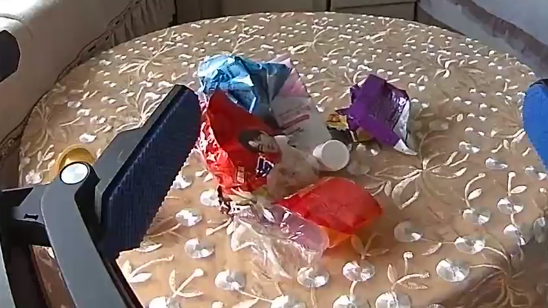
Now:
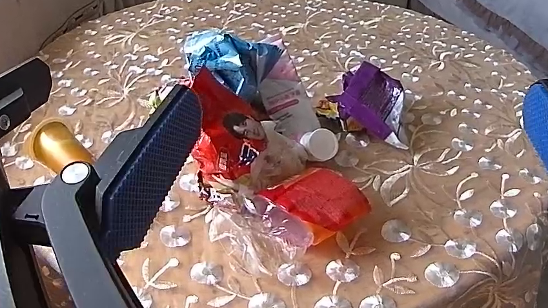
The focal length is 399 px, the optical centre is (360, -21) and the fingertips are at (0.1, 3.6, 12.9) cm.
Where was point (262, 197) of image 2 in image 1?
[279, 206]
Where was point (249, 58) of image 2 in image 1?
[259, 78]
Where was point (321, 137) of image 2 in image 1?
[332, 148]
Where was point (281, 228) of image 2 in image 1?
[298, 233]
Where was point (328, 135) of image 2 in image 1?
[339, 146]
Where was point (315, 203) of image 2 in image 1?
[329, 208]
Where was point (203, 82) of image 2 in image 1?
[218, 104]
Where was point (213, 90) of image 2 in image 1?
[228, 110]
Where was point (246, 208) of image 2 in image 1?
[264, 217]
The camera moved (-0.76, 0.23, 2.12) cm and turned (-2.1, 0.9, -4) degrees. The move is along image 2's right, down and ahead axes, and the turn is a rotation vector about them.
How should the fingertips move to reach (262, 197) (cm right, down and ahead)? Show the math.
Same point in image 1: (279, 206)
Lens distortion: too large to triangulate
Depth by eye: about 25.5 cm
Right of the camera: about -7.2 cm
Down from the camera: about 16.0 cm
From the fingertips = (right, down, depth) - fingertips = (-7.2, 16.0, 25.5) - (0.1, 3.6, 12.9) = (-7.3, 12.4, 12.6) cm
Is that point where the fingertips would close? no
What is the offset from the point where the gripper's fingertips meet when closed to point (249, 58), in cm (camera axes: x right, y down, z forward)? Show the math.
Same point in image 1: (259, 78)
Lens distortion: small
With the camera's turn undone = (259, 78) rotated by (2.1, -0.9, 4) degrees = (247, 56)
Shift in x = 247 - 249 = -2 px, too small to triangulate
Depth by eye: about 36.7 cm
Right of the camera: about -10.7 cm
Down from the camera: about 7.6 cm
From the fingertips = (right, down, depth) - fingertips = (-10.7, 7.6, 36.7) - (0.1, 3.6, 12.9) = (-10.8, 4.0, 23.8) cm
Is that point where the fingertips would close? no
